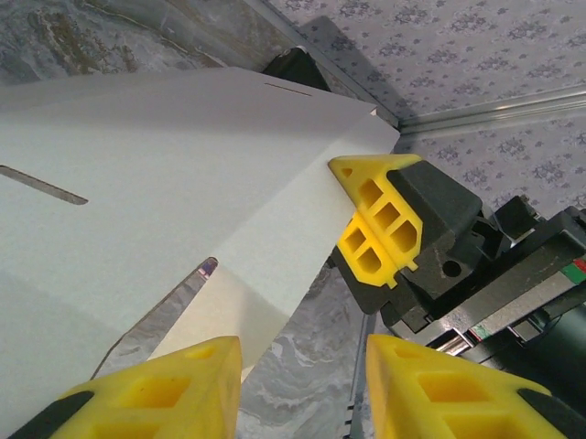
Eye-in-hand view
From where the picture was taken, the spot at (318, 146) is about 0.183 m away.
In the comparison between the spot at (324, 358) and the spot at (197, 359), the closer to the camera is the spot at (197, 359).
The spot at (320, 14) is at a depth of 0.577 m.
The real-world distance between the spot at (28, 281) and the spot at (318, 146) is approximately 0.134 m.
In camera coordinates, the spot at (28, 281) has a depth of 0.084 m.
The spot at (42, 32) and the spot at (385, 45) differ in depth, and the closer of them is the spot at (42, 32).
